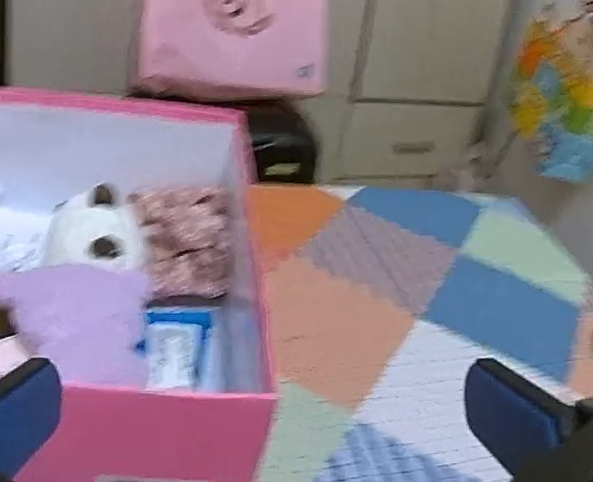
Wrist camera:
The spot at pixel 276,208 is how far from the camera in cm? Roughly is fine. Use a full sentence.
The spot at pixel 276,208 appears at a camera distance of 58 centimetres.
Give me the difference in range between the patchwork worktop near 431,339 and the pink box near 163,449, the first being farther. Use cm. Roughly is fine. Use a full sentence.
From the camera, the patchwork worktop near 431,339 is more distant than the pink box near 163,449 by 22 centimetres.
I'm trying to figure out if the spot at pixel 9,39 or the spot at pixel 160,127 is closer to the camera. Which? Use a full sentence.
Of the spot at pixel 160,127 and the spot at pixel 9,39, the one nearer the lens is the spot at pixel 160,127.
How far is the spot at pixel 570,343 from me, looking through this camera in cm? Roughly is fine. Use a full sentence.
The depth of the spot at pixel 570,343 is 48 centimetres.
